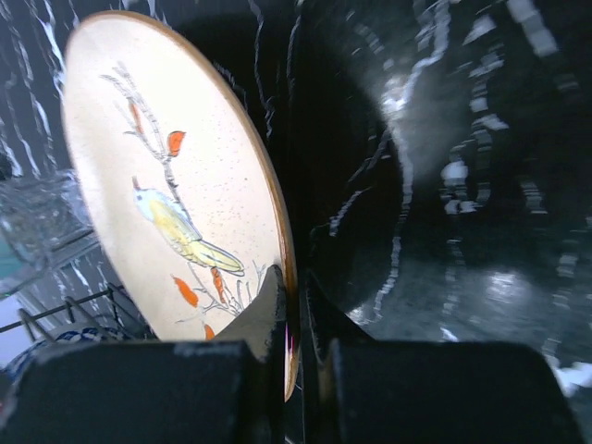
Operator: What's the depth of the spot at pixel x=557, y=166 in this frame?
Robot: The depth is 4.0 inches.
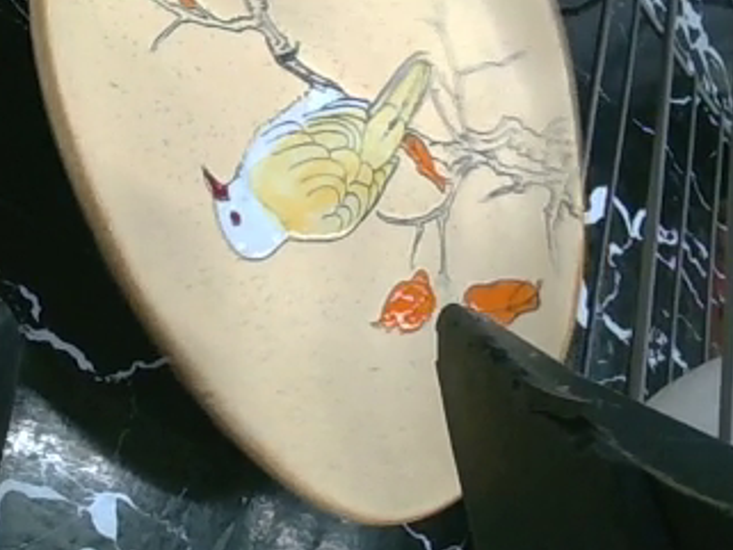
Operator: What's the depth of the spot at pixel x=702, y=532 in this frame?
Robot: The depth is 2.9 inches.
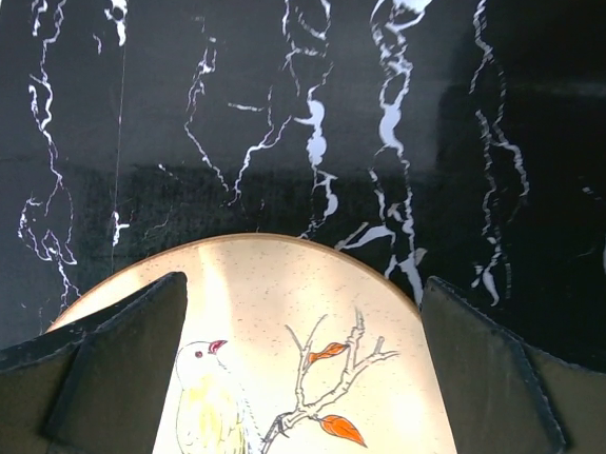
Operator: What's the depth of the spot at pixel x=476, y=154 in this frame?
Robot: The depth is 7.1 inches.
